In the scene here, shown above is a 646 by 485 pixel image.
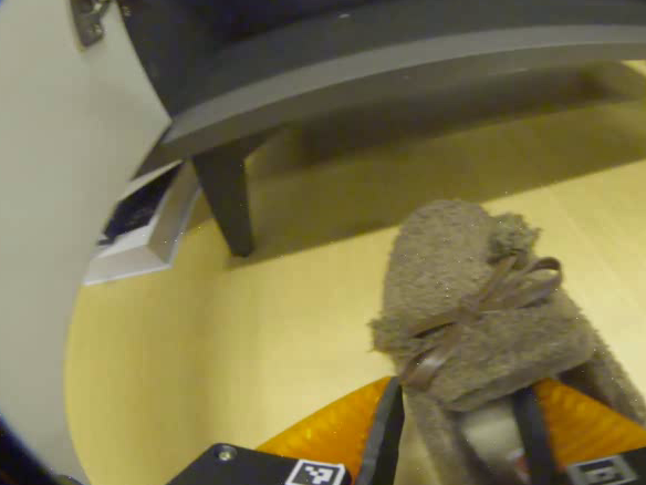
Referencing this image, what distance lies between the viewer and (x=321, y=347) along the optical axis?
0.197m

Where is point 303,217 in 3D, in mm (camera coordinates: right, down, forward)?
(-15, -21, 271)

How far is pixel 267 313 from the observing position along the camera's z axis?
228mm

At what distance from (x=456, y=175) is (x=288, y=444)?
223mm

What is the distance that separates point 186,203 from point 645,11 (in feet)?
1.532

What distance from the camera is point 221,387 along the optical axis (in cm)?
20.6

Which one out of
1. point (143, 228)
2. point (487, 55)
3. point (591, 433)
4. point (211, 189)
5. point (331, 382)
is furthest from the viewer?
point (143, 228)

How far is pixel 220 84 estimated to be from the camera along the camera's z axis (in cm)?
19.5

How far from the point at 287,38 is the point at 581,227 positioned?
0.265 m

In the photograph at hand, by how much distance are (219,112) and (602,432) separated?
8.14 inches

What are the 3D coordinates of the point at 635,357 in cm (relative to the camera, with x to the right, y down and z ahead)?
(14.3, 7.1, 11.3)

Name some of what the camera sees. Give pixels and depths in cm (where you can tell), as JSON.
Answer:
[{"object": "shoe cabinet", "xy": [444, 49], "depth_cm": 13.5}, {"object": "brown fuzzy shoe", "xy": [471, 298]}, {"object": "white box", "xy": [145, 237], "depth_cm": 28.9}]

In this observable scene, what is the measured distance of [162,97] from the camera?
0.182 meters

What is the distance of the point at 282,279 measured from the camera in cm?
24.1

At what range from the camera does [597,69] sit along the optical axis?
268mm

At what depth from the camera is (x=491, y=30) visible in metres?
0.141

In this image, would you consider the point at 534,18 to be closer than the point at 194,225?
Yes

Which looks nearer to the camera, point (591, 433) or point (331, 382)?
point (591, 433)
